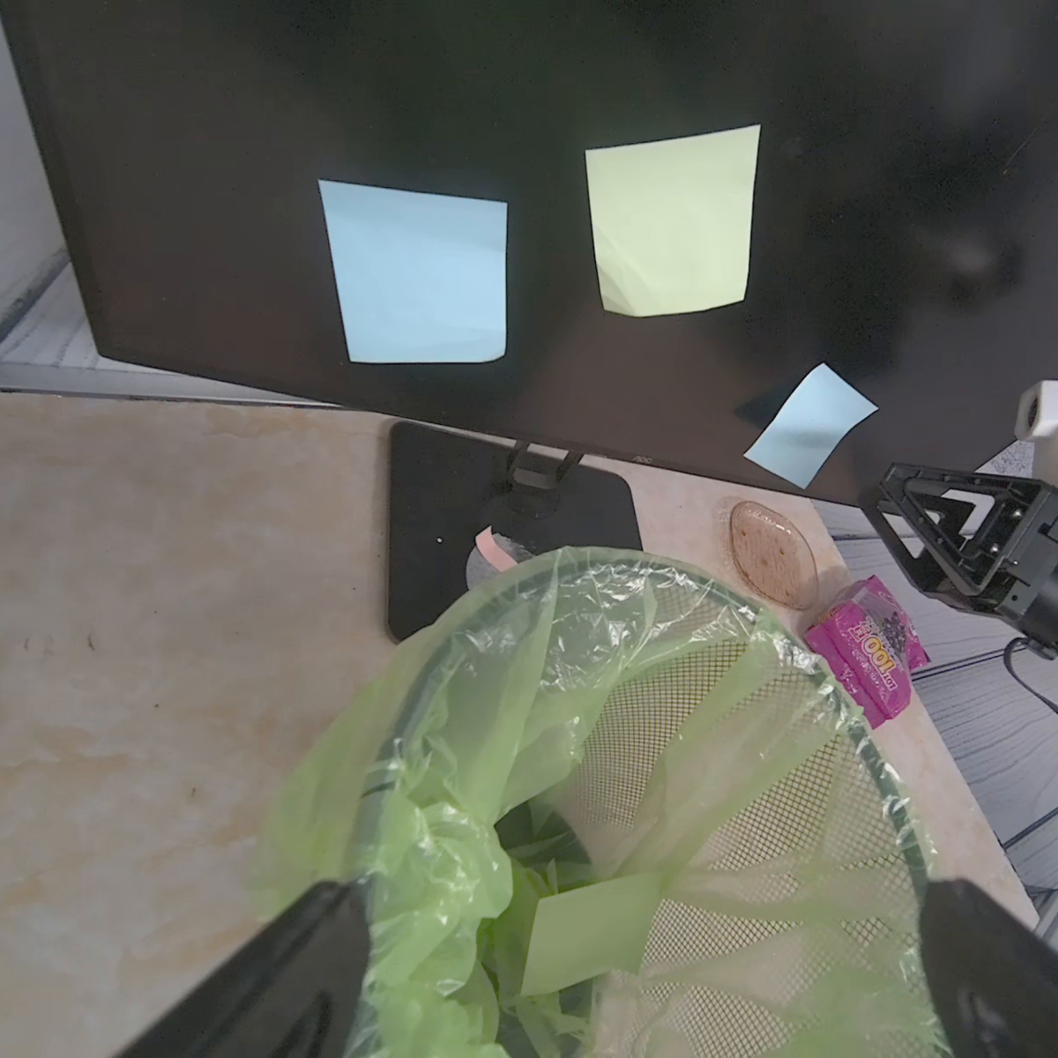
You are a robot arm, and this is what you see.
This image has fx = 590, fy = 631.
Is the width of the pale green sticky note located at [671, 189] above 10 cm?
No
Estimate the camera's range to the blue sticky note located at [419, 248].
Close to 26 cm.
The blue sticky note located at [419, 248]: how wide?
roughly 8 cm
